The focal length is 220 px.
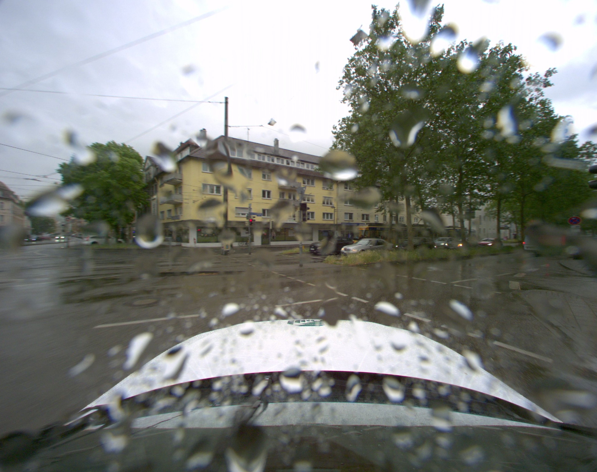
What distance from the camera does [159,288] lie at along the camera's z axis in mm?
6331

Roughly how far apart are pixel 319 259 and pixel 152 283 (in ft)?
32.0

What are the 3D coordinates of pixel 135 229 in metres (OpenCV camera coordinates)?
(-36.22, -1.14, 48.26)

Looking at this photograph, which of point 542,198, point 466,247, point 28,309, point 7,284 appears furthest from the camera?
point 542,198

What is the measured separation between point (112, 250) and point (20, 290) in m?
21.2

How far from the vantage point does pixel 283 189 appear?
1364 inches

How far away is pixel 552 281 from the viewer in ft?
25.6

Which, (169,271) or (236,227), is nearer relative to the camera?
(169,271)

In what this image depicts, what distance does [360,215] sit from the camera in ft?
142

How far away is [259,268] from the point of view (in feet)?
33.4

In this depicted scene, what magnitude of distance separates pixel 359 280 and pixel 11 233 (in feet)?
309

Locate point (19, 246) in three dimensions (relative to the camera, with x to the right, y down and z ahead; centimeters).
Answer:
(-4180, 170, 3295)

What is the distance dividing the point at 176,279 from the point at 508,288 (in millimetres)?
10720

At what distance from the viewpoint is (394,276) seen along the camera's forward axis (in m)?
8.62

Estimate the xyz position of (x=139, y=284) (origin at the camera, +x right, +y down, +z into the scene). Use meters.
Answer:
(-5.05, 1.50, 6.89)

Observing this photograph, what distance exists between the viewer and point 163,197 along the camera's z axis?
30.6m

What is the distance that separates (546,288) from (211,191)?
30.8m

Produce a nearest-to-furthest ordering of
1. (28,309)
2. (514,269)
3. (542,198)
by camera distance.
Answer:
1. (28,309)
2. (514,269)
3. (542,198)

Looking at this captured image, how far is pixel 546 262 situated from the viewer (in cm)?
1344

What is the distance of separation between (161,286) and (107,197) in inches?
1224

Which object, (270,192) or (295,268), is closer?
(295,268)

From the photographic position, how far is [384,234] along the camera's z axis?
31.1 m

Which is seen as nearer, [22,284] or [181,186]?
[22,284]
